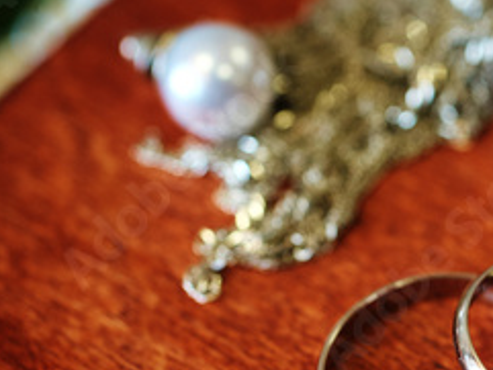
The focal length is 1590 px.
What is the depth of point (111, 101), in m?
0.158
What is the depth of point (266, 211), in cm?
14.8
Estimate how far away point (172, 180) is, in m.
0.151
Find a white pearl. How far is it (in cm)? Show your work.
Position in the image: (215, 80)
Opposite edges: (168, 45), (264, 115)
Span in pixels = √((264 - 168)² + (115 - 45)²) = 119 px
Physical span ≈ 1.1 cm
Distance = focal length × physical span / span in pixels = 1590 × 1.1 / 119 = 14.7 cm
